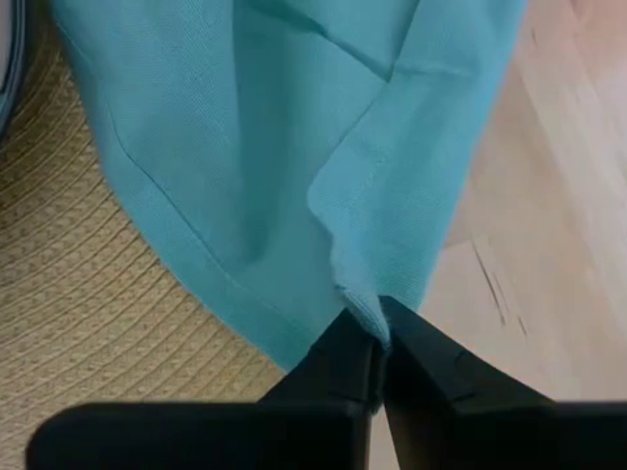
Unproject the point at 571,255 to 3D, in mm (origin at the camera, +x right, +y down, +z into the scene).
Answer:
(115, 9, 183)

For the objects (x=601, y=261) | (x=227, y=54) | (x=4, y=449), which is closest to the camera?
(x=4, y=449)

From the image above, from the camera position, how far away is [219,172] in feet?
0.502

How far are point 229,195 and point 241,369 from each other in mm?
61

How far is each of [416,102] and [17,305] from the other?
161mm

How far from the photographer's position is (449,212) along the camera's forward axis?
17.0 cm

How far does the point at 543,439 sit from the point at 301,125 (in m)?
0.144

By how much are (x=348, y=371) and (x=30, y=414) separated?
11.9 centimetres

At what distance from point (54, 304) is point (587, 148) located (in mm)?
227

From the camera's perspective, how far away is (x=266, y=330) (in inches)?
5.88

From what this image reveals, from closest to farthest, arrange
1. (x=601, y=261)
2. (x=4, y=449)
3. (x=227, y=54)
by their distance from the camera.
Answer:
(x=4, y=449) → (x=227, y=54) → (x=601, y=261)

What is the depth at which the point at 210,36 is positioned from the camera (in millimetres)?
156

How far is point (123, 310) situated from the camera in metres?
0.141

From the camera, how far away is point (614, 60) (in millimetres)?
204

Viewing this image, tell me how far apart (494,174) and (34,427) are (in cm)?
19.1

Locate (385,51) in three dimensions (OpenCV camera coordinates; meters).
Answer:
(0.030, -0.077, 0.177)

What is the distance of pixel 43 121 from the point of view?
0.144m

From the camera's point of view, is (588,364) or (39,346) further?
(588,364)

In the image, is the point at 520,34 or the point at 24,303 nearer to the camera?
the point at 24,303

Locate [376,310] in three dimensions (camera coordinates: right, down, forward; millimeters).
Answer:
(14, 17, 93)

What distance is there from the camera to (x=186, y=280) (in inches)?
5.73

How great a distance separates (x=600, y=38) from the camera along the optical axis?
20.4 centimetres

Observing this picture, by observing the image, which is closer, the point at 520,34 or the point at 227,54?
the point at 227,54
